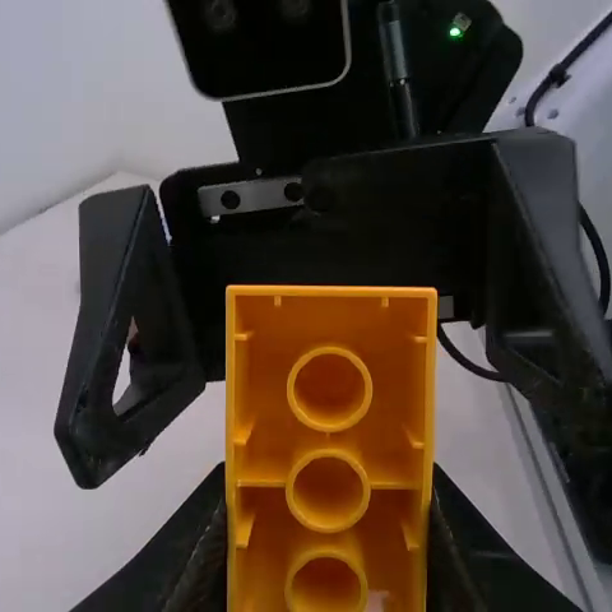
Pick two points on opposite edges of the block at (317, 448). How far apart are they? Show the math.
True span ≈ 3.0 cm
Edges: (226, 448), (432, 450)
Span in the image = √((432 − 226)² + (450 − 448)²) = 206 px
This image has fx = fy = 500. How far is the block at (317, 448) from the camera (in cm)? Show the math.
Depth = focal length × true span / span in the image = 500 × 3.0 / 206 = 7.3 cm
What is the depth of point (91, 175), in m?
0.85
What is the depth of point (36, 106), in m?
0.67
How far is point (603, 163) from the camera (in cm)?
26.7
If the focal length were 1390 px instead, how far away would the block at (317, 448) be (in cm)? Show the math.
Depth = focal length × true span / span in the image = 1390 × 3.0 / 206 = 20.2 cm
